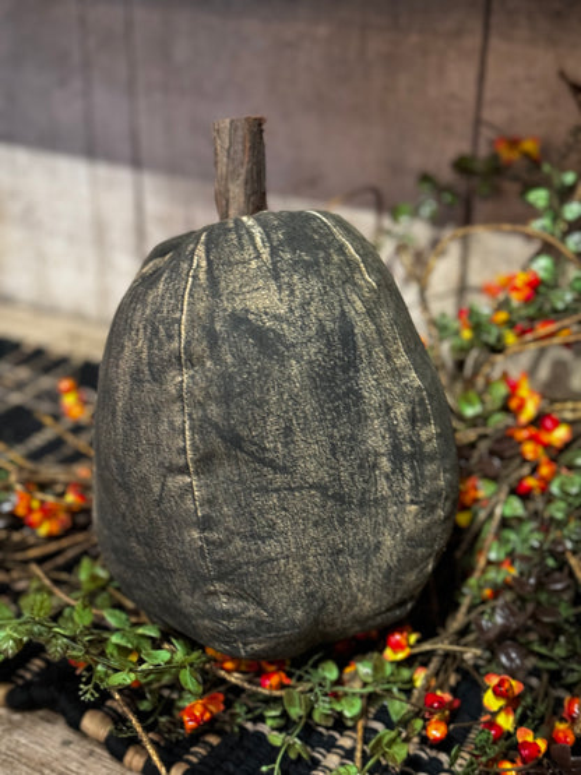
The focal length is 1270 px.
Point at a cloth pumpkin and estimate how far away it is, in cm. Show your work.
Position in the image: (271, 437)
Opposite edges: (254, 215), (284, 655)
Size in pixels = √((284 - 254)² + (655 - 215)²) = 441 px
Physical size ≈ 19.0 cm
Distance = focal length × physical size / size in pixels = 1270 × 19.0 / 441 = 54.7 cm
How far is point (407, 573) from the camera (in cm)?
56.9
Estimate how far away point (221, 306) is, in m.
0.540
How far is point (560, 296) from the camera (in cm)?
72.9
